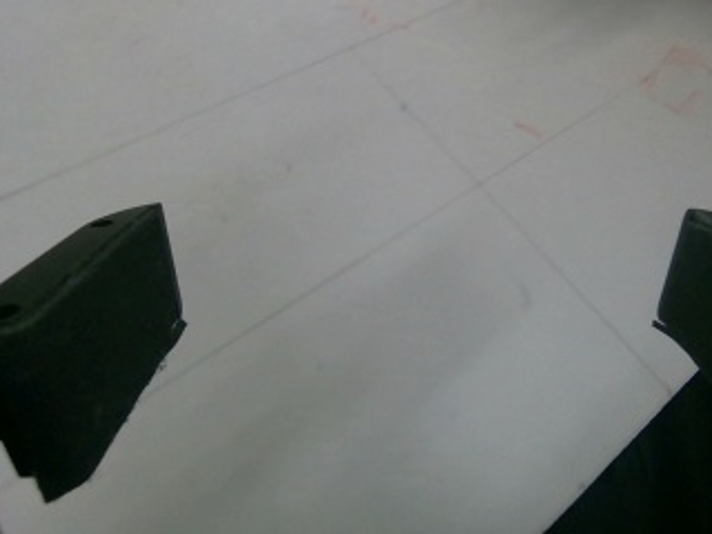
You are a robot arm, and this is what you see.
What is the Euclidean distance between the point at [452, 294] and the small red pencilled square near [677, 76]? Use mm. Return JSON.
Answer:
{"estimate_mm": 181}
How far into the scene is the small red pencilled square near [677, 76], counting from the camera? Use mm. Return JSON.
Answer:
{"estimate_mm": 238}
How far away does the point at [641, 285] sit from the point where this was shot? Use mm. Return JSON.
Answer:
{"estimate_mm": 185}
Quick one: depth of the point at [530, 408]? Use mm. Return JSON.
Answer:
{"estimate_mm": 162}
